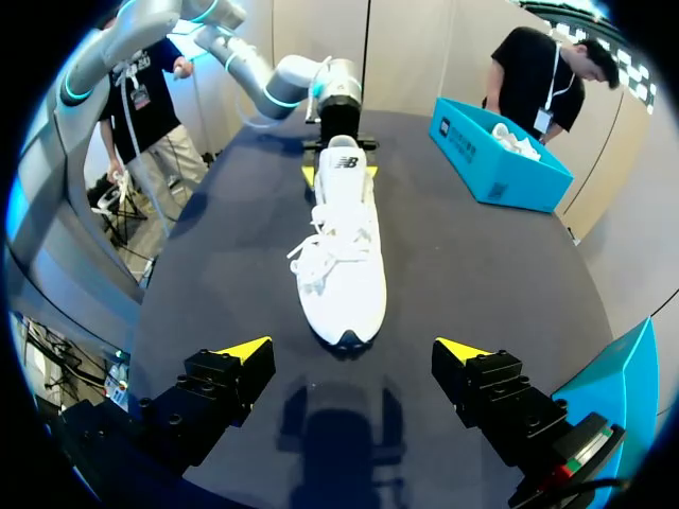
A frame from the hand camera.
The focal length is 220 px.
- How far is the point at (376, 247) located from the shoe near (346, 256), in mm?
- roughly 39 mm
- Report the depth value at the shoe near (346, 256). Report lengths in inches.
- 8.7 in, roughly.
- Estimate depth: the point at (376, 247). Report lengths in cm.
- The point at (376, 247) sits about 24.2 cm away.
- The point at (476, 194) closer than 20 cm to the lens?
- no
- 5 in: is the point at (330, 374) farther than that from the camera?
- yes
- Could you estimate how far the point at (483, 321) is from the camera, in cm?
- I'd estimate 26.8 cm.
